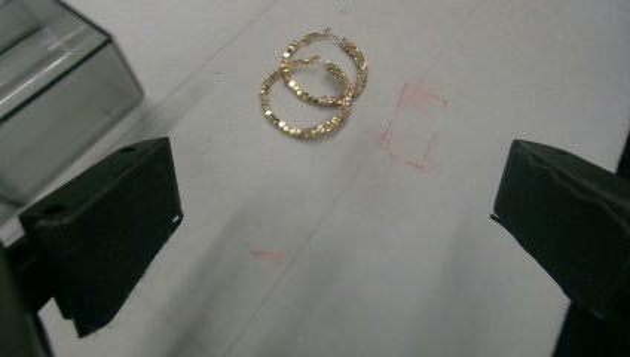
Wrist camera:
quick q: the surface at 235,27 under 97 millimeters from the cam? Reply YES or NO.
NO
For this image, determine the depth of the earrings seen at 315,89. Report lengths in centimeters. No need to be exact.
16 centimeters
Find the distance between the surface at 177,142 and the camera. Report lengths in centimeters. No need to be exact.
15 centimeters
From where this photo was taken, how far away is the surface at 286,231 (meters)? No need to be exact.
0.14 meters
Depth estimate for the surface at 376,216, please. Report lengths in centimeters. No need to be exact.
14 centimeters
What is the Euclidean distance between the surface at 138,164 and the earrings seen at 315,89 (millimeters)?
110 millimeters
